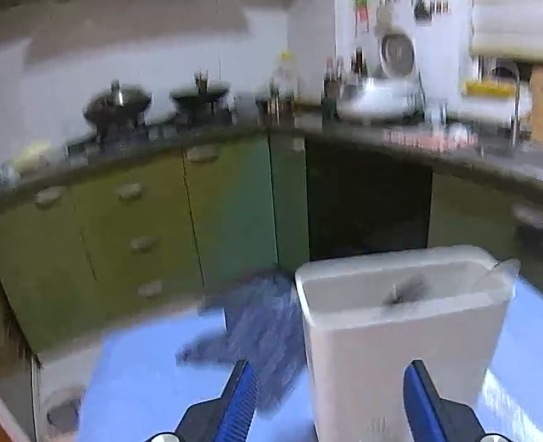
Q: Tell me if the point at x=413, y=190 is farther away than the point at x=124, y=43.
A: nope
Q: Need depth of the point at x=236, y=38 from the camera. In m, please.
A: 2.01m
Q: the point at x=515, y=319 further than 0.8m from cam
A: nope
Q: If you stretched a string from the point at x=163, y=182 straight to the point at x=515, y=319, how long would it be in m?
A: 1.36m
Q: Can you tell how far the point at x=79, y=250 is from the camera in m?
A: 1.40m
